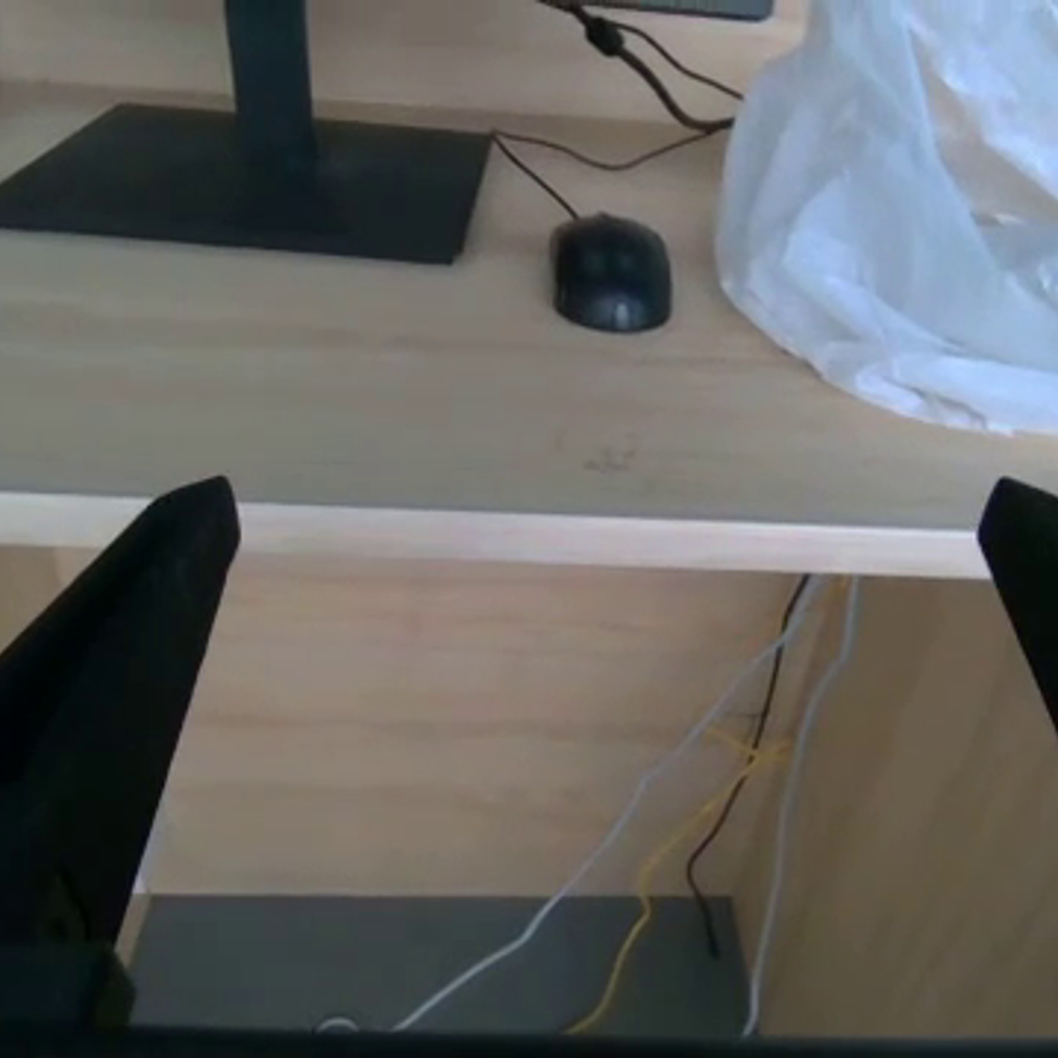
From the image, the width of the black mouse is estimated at 50 millimetres.
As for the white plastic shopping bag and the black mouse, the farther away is the black mouse.
